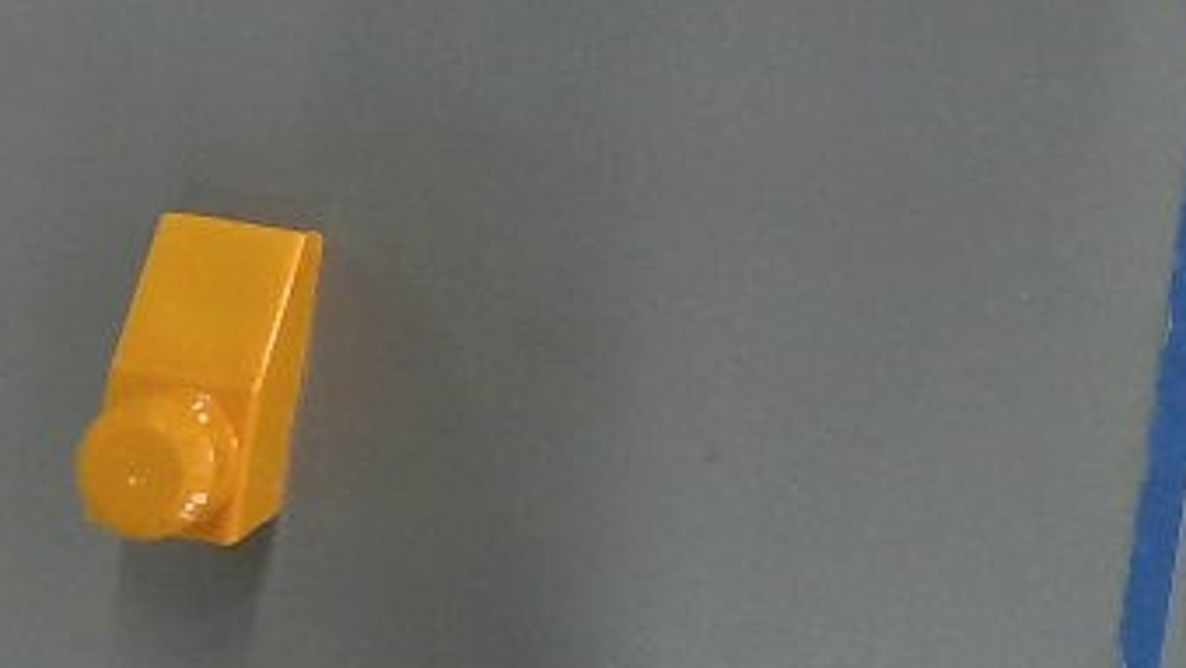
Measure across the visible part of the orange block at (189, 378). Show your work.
Actual size ~ 3.8 cm
Edge pixels: (114, 366), (294, 397)
Apparent size = sqrt((294 - 114)**2 + (397 - 366)**2) = 183 px
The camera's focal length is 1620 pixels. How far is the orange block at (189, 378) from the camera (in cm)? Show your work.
Distance = focal length * actual size / apparent size = 1620 * 3.8 / 183 = 33.6 cm
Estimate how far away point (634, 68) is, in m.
0.360
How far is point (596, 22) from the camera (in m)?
0.360
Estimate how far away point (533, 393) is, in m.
0.358
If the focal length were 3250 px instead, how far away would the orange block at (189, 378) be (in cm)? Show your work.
Distance = focal length * actual size / apparent size = 3250 * 3.8 / 183 = 67.5 cm
